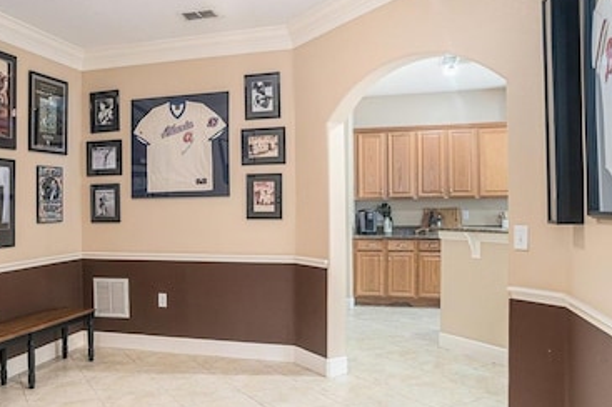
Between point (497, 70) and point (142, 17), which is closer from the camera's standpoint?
point (497, 70)

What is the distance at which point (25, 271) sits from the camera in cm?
392

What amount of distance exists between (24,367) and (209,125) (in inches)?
95.3

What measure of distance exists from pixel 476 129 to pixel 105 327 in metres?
5.09

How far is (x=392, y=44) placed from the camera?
336cm

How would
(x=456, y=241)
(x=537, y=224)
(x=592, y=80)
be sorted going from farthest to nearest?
(x=456, y=241), (x=537, y=224), (x=592, y=80)

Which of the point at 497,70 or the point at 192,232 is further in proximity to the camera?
the point at 192,232

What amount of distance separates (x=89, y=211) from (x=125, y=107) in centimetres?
100

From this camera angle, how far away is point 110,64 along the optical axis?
4.57 metres

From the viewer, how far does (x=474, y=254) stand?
15.3 ft

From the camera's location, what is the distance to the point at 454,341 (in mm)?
4801

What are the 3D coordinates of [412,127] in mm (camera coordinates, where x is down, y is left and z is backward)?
(-1002, -1388, -7144)

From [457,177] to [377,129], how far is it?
1213 millimetres

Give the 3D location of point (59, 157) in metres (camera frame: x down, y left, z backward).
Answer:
(-0.40, 2.13, -4.34)

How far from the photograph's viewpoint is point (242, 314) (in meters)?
4.35

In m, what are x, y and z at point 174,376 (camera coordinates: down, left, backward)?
(1.30, 1.00, -3.85)

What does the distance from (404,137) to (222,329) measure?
3.92 meters

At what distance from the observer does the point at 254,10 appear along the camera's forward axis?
3817mm

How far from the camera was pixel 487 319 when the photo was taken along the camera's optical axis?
15.0 ft

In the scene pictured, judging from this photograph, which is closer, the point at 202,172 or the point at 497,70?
the point at 497,70

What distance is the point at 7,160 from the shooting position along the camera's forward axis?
3745 mm

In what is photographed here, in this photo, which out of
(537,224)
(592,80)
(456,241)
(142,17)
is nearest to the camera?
(592,80)

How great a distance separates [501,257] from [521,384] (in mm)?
1963
